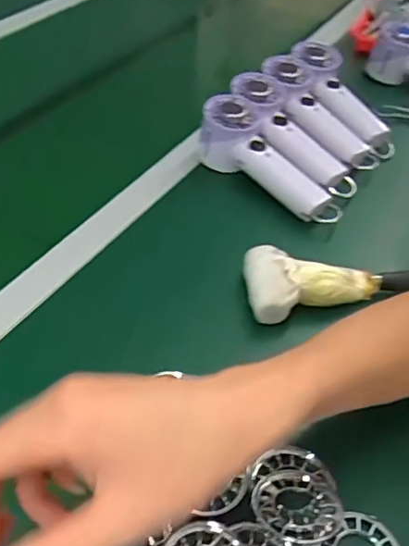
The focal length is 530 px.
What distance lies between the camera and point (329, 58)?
711 mm

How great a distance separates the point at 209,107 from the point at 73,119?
27.7 centimetres

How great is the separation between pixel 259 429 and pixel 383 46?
710 mm

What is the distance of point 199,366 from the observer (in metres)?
0.674

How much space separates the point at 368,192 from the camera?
0.607 m

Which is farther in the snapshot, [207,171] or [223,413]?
[207,171]

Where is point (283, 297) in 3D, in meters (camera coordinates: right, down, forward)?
(0.066, 0.021, 0.441)

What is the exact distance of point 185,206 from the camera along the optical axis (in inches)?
22.40

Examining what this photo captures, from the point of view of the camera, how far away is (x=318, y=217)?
54.8 centimetres

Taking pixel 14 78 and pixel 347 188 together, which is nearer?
pixel 347 188

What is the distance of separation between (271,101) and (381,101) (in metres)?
0.214

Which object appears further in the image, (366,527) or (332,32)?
(332,32)

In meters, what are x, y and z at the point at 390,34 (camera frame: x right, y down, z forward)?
(0.266, -0.340, 0.774)

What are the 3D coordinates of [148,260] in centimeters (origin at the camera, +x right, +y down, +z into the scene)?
(-6.2, -1.4, 58.8)

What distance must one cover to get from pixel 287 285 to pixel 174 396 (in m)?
0.229

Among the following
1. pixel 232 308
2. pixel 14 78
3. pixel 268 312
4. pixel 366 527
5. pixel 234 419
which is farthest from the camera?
pixel 14 78

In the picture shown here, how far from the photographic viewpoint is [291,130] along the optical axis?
2.026 ft

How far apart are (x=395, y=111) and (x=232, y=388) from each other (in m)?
0.619

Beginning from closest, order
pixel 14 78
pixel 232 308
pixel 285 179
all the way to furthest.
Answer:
pixel 285 179 → pixel 232 308 → pixel 14 78

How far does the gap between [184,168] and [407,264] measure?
303mm

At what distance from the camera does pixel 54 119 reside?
0.750 metres

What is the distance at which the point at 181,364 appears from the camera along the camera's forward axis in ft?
2.197

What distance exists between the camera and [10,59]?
4.827ft
